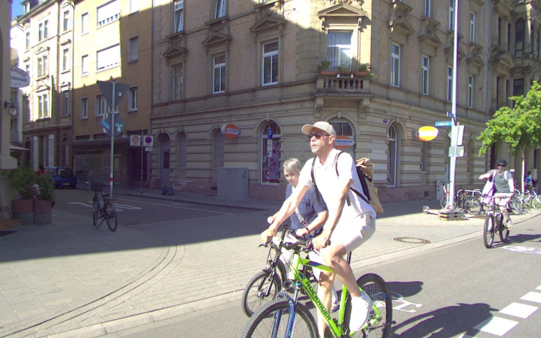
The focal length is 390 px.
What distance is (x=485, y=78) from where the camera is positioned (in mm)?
26277

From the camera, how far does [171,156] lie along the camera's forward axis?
23.4 m

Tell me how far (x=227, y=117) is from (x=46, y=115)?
75.1 feet

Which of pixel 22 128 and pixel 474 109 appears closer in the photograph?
pixel 474 109

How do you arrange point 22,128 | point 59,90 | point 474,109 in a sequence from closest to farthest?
point 474,109, point 59,90, point 22,128

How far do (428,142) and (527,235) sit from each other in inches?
473

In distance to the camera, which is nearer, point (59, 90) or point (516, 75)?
point (516, 75)

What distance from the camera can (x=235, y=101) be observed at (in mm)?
20208

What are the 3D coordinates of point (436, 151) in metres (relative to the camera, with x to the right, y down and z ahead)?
(8.83, -0.88, 21.71)

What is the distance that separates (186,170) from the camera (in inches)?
899

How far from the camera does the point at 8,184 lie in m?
9.48

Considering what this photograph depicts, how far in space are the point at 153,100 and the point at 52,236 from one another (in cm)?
1759

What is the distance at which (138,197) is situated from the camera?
20092mm

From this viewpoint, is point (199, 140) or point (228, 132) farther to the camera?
point (199, 140)

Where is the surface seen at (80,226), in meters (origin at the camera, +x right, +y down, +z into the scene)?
(-4.90, 1.41, 9.82)

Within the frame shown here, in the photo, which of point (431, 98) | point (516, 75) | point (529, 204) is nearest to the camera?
point (529, 204)

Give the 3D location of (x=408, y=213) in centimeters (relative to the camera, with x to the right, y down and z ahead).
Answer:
(481, 151, 1409)

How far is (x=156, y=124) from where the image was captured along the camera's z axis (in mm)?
24398

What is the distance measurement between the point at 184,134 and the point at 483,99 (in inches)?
750

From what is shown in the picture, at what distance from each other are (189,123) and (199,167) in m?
2.55

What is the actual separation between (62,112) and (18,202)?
26039 mm

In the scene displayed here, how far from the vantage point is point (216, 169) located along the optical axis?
21.4 metres

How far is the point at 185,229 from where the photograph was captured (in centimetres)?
1008
